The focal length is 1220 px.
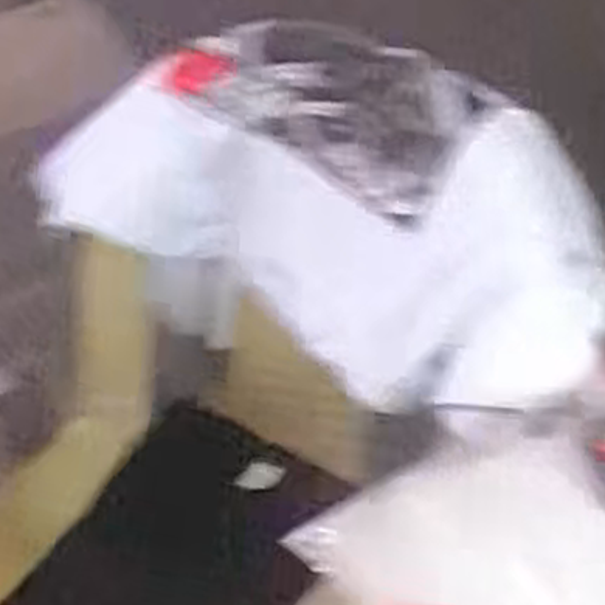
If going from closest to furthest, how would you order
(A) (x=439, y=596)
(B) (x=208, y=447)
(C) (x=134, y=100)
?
(A) (x=439, y=596) < (C) (x=134, y=100) < (B) (x=208, y=447)

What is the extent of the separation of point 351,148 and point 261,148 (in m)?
0.09

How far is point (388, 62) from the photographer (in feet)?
3.49

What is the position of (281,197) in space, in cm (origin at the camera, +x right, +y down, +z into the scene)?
(-1.9, -9.5, 111.8)

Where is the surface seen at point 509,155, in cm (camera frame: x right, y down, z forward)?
(17.1, -12.1, 101.8)

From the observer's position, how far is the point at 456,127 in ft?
3.34

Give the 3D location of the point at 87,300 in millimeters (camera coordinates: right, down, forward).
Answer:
(-217, -2, 1238)

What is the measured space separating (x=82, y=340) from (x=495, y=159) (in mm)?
483

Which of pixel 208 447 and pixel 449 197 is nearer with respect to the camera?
pixel 449 197

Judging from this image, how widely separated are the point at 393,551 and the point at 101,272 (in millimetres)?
545

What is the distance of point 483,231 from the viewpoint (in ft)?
3.37

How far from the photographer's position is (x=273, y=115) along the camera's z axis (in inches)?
43.80

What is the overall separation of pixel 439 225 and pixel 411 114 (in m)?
0.10

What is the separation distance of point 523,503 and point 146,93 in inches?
21.21

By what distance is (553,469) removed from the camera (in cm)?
83.6

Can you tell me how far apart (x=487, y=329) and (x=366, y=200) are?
15.4 centimetres

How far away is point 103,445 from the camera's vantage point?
1296 mm

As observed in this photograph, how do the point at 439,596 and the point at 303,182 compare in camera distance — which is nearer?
the point at 439,596

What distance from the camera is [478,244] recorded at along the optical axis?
3.385 ft

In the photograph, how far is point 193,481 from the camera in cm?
126.7

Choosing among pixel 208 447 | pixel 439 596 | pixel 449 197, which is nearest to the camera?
pixel 439 596

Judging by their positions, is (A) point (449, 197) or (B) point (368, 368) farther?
(B) point (368, 368)

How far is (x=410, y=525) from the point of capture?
791mm
